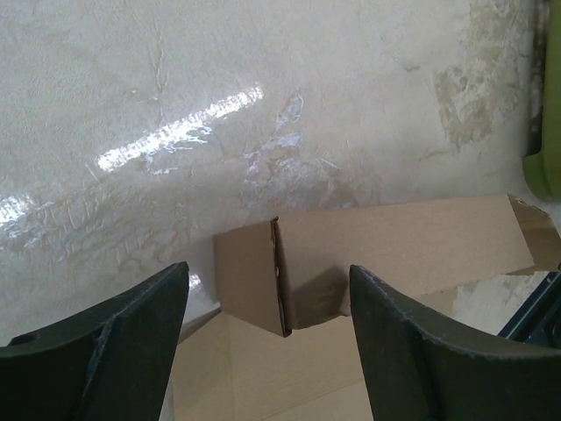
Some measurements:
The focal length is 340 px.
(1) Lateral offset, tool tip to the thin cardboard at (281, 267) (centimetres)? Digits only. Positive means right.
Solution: 0.6
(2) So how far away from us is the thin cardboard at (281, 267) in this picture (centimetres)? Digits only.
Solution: 14.7
